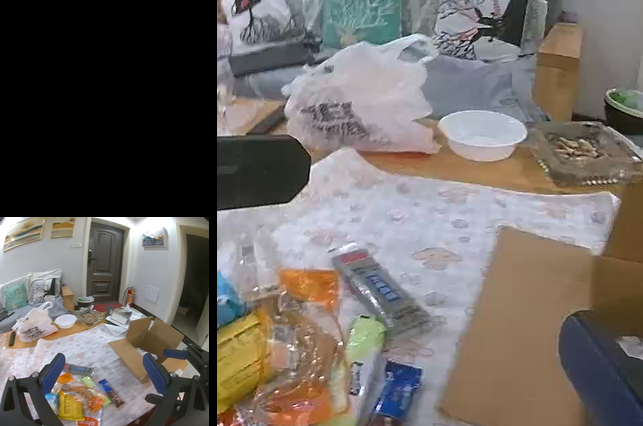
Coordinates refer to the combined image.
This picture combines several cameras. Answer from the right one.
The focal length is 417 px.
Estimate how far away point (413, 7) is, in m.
1.691
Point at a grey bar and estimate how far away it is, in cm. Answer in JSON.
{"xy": [383, 286], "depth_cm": 39.8}
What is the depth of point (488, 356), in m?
0.198
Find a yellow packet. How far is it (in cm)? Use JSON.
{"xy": [235, 353], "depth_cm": 32.1}
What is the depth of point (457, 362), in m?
0.195
